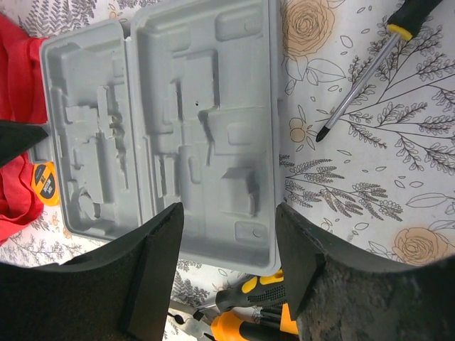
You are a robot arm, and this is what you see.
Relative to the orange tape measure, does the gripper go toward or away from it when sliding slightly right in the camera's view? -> away from
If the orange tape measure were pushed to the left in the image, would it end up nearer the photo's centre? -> no
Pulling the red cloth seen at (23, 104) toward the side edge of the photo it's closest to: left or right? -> left
